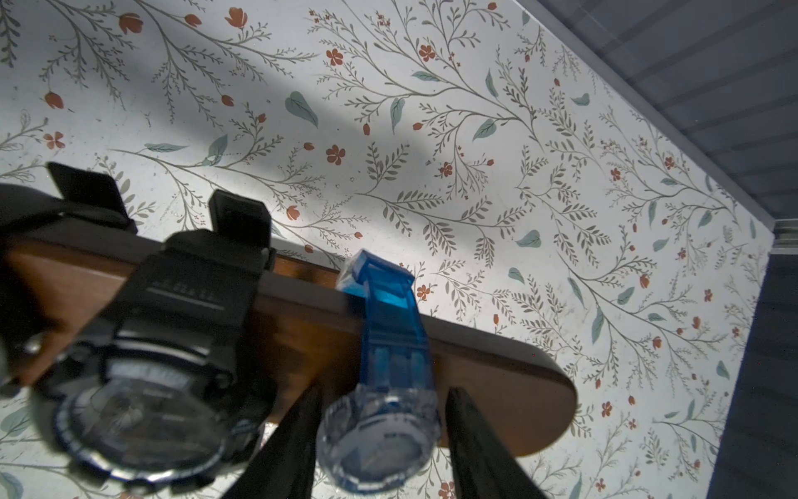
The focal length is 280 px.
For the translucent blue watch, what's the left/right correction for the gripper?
left by 0.3 cm
